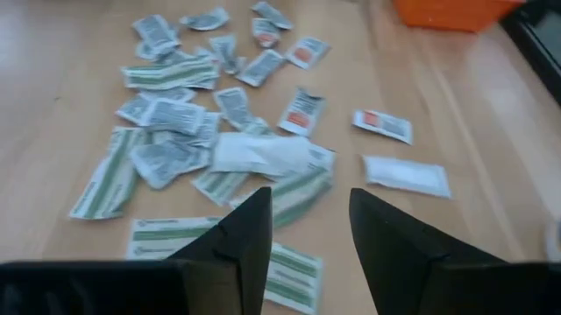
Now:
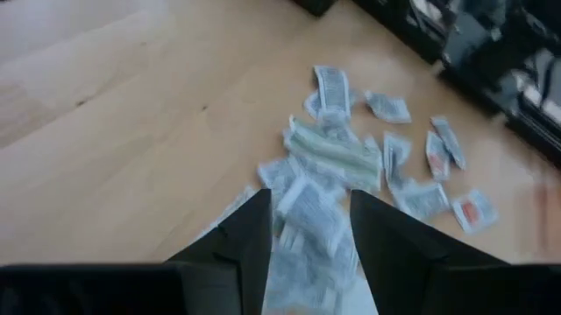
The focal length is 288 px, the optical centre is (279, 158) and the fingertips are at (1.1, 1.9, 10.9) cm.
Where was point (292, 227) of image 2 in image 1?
[160, 132]
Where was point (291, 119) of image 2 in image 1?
[125, 69]
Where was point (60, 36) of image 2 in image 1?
out of view
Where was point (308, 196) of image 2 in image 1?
[162, 108]
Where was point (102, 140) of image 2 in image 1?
out of view
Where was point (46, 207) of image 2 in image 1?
out of view
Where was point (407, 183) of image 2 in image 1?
[239, 62]
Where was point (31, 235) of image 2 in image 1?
out of view
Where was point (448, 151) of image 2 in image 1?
[273, 23]
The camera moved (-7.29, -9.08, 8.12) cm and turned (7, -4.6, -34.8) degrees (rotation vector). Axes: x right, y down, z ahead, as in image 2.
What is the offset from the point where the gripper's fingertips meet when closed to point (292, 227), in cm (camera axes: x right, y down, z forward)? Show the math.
Same point in image 1: (160, 132)
Lens distortion: small
Corrected for the turn = (160, 132) rotated by (-7, 4.6, 34.8) degrees = (211, 111)
Disparity in y = 111 - 227 = -116 px
Pixels from centre = 111 - 158 = -47 px
Depth = (focal length * move down - pixels from centre * move ahead) / disparity = (288 * (-9.08) - (-47) * 8.12) / (-116) = (-2615.04 - (-381.64)) / (-116) = -2233.4 / (-116) = 19.3 cm
Right of the camera = (x - centre x) * depth / focal length = (292 - 279) * 19.3 / 288 = 0.9 cm
Down from the camera = (y - centre y) * depth / focal length = (227 - 158) * 19.3 / 288 = 4.6 cm
Offset = (right, down, depth) - fingertips = (0.9, 4.6, 19.3) - (1.1, 1.9, 10.9) = (-0.2, 2.7, 8.4) cm
Between the fingers? no
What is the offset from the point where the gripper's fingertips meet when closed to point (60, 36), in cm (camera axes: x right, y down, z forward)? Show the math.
Same point in image 1: out of view, so can't triangulate
Depth ~ 19.0 cm
Right of the camera ~ -14.7 cm
Down from the camera ~ -8.2 cm
Offset = (right, down, depth) - fingertips = (-14.7, -8.2, 19.0) - (1.1, 1.9, 10.9) = (-15.8, -10.1, 8.1) cm
Between the fingers? no
